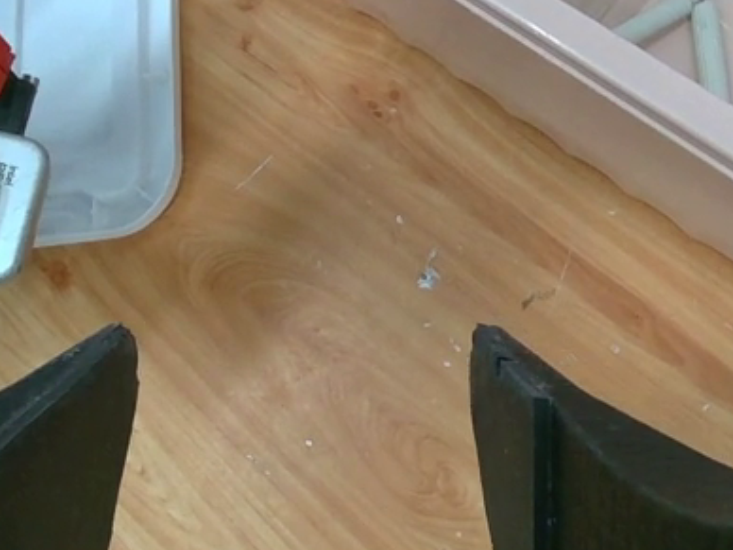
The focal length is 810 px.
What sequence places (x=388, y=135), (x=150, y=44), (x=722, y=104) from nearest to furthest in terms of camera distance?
(x=722, y=104), (x=388, y=135), (x=150, y=44)

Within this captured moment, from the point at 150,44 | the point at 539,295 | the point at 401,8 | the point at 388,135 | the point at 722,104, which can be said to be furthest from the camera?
the point at 150,44

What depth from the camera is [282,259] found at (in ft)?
1.183

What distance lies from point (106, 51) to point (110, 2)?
2.8 centimetres

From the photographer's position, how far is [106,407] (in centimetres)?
12.5

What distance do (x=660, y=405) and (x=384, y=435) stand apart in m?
0.110

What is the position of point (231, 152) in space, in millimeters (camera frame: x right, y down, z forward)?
(-63, -57, 375)

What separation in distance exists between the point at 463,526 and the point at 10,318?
0.226 m

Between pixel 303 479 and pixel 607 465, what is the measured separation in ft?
0.889

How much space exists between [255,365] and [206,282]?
44 millimetres

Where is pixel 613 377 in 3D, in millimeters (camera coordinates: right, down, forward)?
(98, 40, 330)

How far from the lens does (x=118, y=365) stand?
13.1 cm

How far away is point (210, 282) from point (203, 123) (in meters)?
0.077

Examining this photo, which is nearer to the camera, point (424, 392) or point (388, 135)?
point (424, 392)

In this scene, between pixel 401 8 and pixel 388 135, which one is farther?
pixel 388 135

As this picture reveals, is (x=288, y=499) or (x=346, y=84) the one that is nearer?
(x=288, y=499)

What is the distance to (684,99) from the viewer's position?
200 mm

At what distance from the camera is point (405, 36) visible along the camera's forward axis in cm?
35.4

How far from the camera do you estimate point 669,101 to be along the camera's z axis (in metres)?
0.201

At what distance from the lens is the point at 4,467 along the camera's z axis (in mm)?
87

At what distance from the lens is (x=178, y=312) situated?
0.364 meters

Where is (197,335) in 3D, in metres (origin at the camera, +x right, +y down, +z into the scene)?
(-0.075, 0.027, 0.360)

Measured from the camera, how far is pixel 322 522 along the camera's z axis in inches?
13.26
